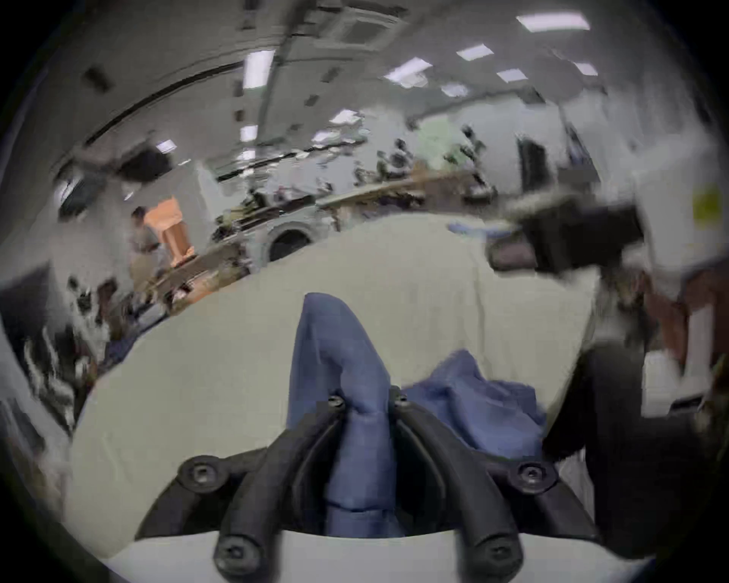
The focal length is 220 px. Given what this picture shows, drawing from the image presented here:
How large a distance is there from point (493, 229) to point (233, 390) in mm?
839

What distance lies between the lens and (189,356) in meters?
0.438

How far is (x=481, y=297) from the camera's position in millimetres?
359

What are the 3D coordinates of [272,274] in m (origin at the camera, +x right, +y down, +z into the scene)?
(-0.374, -0.074, 0.819)

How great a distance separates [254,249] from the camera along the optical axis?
1330 mm

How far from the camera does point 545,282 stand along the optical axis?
332 millimetres

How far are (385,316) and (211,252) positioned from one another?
140.7cm

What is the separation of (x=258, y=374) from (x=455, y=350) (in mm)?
325

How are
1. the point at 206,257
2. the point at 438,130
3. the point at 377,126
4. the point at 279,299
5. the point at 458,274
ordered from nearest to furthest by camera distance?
the point at 458,274, the point at 279,299, the point at 206,257, the point at 438,130, the point at 377,126

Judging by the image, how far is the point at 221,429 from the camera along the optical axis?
9.47 inches

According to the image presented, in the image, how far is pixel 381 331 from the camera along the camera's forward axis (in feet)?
1.166

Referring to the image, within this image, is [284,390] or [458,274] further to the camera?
[458,274]

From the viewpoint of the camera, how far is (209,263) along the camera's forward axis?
4.279 feet

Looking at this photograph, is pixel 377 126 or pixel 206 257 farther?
pixel 377 126

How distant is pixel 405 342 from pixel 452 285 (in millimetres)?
173

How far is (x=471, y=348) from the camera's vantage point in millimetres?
271

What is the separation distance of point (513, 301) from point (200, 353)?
2.334ft

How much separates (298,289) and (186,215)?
20.204 feet

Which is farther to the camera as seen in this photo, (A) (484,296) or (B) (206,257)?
(B) (206,257)

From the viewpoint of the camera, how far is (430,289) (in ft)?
1.393

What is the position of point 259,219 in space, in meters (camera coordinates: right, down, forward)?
(-0.702, -0.482, 1.276)

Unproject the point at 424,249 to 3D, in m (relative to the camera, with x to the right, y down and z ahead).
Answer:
(0.174, -0.127, 0.608)

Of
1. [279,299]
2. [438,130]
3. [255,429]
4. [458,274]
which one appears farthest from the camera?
[438,130]
